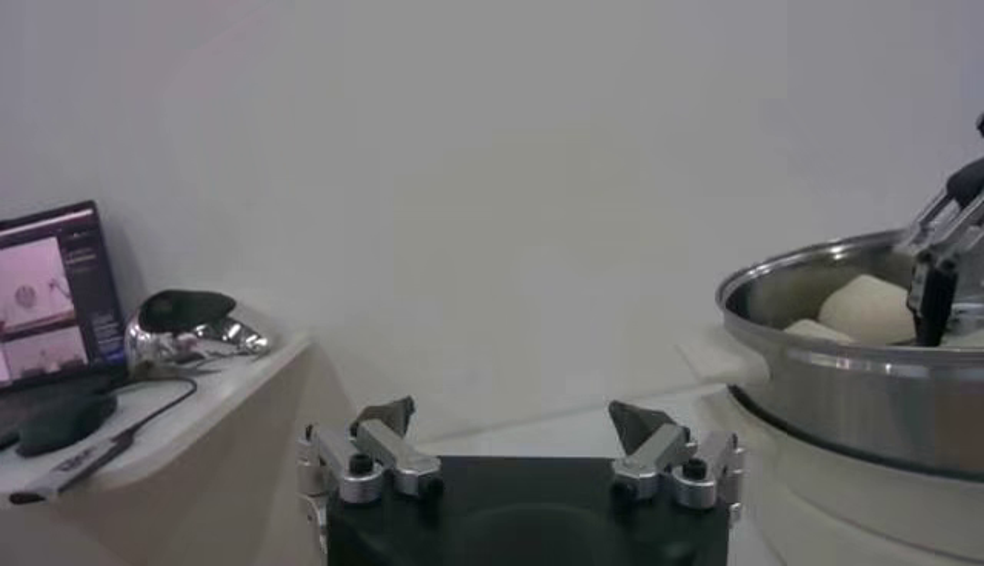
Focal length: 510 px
Prompt: How wide do my fingers need to spread to hold the handle @ (723,360)?
Response: ~6 centimeters

Prompt: Estimate the distance from the camera to the handle @ (723,360).
Response: ~36 centimeters

